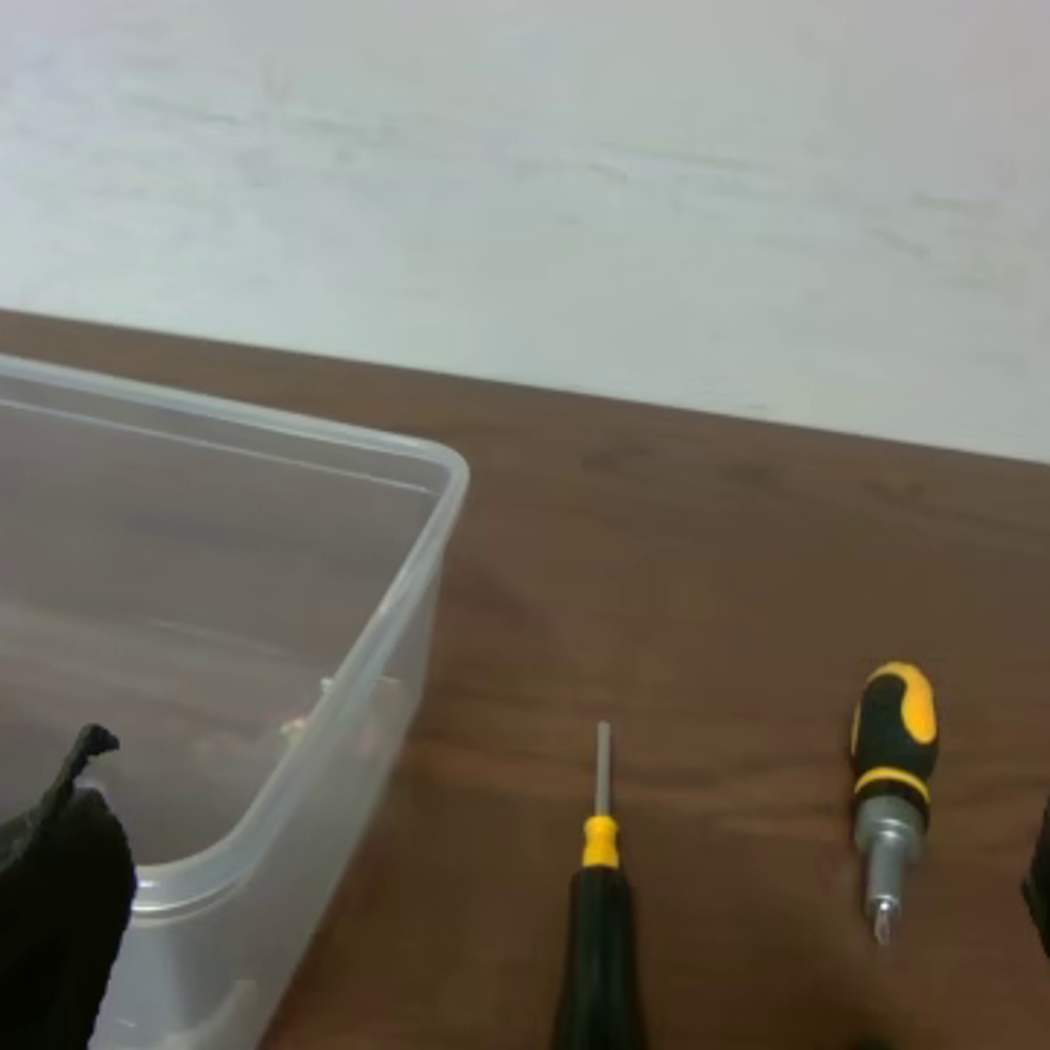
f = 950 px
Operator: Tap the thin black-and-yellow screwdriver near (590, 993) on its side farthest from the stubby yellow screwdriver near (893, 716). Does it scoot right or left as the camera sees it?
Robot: right
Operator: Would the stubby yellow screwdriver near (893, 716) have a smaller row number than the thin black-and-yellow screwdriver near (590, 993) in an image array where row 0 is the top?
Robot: yes
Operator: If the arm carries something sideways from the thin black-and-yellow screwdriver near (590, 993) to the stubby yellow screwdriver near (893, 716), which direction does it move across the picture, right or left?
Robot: right
